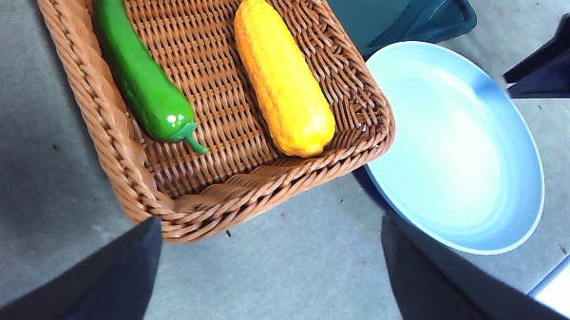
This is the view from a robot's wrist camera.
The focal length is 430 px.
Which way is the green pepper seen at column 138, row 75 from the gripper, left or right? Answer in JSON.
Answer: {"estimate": "left"}
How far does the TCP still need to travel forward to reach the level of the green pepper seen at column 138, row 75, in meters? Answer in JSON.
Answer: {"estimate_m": 0.166}
